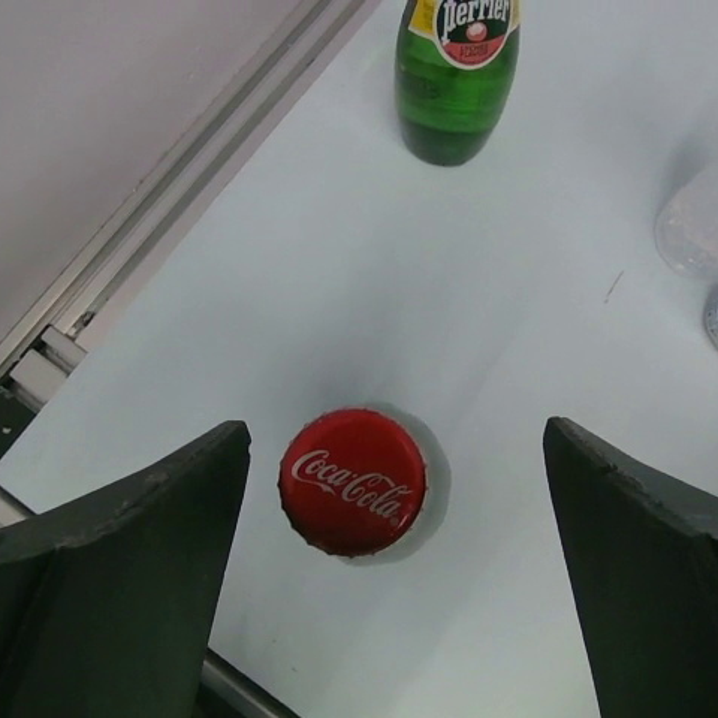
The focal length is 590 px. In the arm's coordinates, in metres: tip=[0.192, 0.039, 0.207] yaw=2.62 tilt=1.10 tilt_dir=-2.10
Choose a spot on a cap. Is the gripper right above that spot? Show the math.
Cap: at (355, 467)
Spot straight below the gripper: (394, 437)
Error right in the image ≈ -0.011 m
Error up in the image ≈ -0.007 m
Image right, in the arm's axes = (cos(yaw), sin(yaw)) = (cos(2.62), sin(2.62)) = (-0.867, 0.498)
Image up, in the arm's axes = (-sin(yaw), cos(yaw)) = (-0.498, -0.867)
Move = error right * image right + error up * image up = -0.011 * (-0.867, 0.498) + (-0.007) * (-0.498, -0.867) = (0.013, 0.001) m
New position = tip + move = (0.192, 0.039) + (0.013, 0.001) = (0.205, 0.040) m
Length of the move = sqrt(0.013^2 + 0.001^2) = 0.013 m
Lined up (within 0.02 m)? 0.013 < 0.02, so yes
